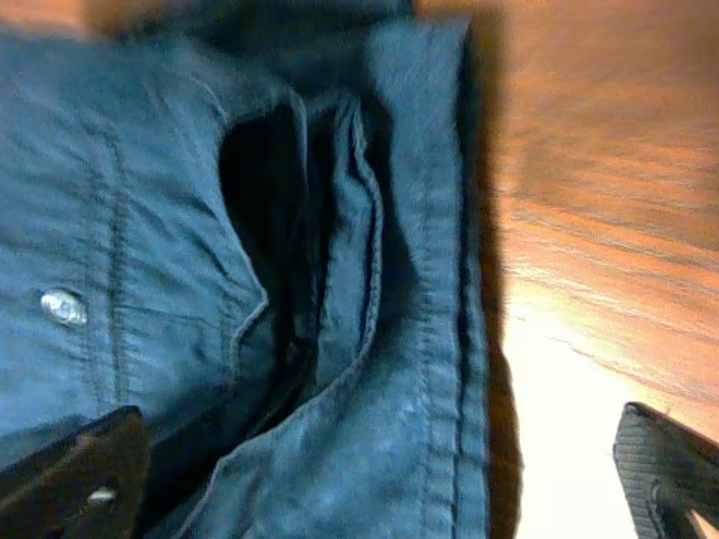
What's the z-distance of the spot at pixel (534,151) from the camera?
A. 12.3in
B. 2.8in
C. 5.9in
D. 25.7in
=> C.
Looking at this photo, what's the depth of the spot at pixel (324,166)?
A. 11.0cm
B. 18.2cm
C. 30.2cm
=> B.
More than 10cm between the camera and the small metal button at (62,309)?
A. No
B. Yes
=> B.
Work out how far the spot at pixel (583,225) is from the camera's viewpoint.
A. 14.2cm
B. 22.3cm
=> A.
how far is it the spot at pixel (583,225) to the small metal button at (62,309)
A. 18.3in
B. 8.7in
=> B.
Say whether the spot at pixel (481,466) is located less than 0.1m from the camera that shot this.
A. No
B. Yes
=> A.
